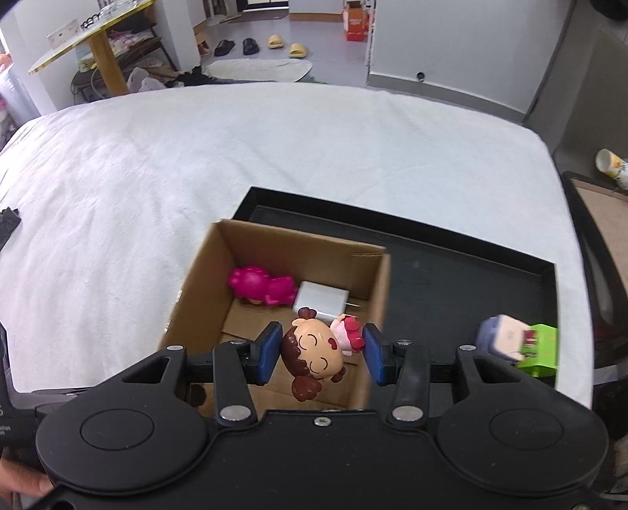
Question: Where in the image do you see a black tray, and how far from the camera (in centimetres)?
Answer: <471, 274>, 31 cm

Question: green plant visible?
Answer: no

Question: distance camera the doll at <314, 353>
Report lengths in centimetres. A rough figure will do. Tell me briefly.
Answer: Estimated at 12 cm.

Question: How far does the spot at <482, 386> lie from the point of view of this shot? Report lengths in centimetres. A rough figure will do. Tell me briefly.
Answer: About 6 cm from the camera.

